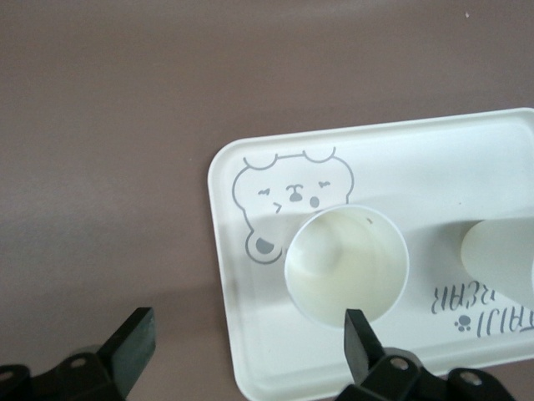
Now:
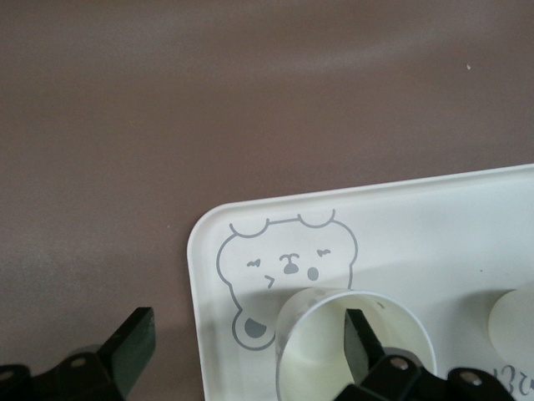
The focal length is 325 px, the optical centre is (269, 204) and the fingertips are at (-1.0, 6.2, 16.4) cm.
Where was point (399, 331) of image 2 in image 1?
[384, 244]
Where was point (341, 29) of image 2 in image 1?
out of view
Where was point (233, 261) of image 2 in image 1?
[246, 190]
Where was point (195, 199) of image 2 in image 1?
[213, 135]
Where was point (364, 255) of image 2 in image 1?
[359, 187]
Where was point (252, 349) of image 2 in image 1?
[262, 263]
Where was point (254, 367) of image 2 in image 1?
[264, 278]
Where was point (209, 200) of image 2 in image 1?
[225, 135]
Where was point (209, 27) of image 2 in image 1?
out of view
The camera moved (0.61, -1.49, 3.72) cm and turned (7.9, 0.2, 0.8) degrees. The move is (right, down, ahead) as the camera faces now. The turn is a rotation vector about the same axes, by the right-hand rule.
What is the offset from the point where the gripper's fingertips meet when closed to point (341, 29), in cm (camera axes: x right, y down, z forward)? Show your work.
Match in image 1: out of view, so can't triangulate
Depth ≈ 26.1 cm
Right of the camera ≈ 5.9 cm
Down from the camera ≈ -14.2 cm
From the fingertips = (right, down, depth) - fingertips = (5.9, -14.2, 26.1) - (-1.0, 6.2, 16.4) = (6.9, -20.4, 9.7) cm
Between the fingers? no
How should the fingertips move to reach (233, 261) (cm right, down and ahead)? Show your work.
Match in image 1: (246, 190)
Lens distortion: small
Without the rotation = (246, 190) rotated by (-7.9, -0.2, -0.8) degrees = (245, 235)
Shift in y = 235 - 261 = -26 px
Pixels from centre = 235 - 204 = 31 px
Depth = (focal length × move down - pixels from centre × move ahead) / shift = (325 × (-1.49) - 31 × 3.72) / (-26) = (-484.25 - 115.32) / (-26) = -599.57 / (-26) = 23.1 cm
Right of the camera = (x - centre x) × depth / focal length = (233 - 269) × 23.1 / 325 = -2.6 cm
Down from the camera = (y - centre y) × depth / focal length = (261 - 204) × 23.1 / 325 = 4.1 cm
From the fingertips = (right, down, depth) - fingertips = (-2.6, 4.1, 23.1) - (-1.0, 6.2, 16.4) = (-1.6, -2.1, 6.7) cm
Between the fingers? no
